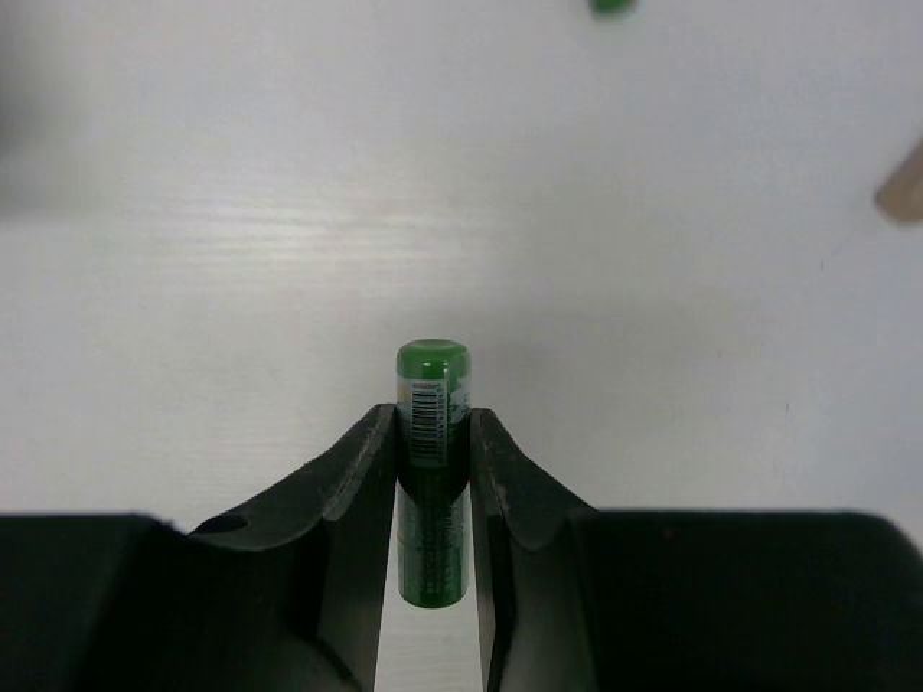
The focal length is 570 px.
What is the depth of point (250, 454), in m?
0.251
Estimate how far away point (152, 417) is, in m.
0.247
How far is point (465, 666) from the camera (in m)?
0.267
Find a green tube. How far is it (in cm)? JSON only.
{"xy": [434, 366], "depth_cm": 13.0}
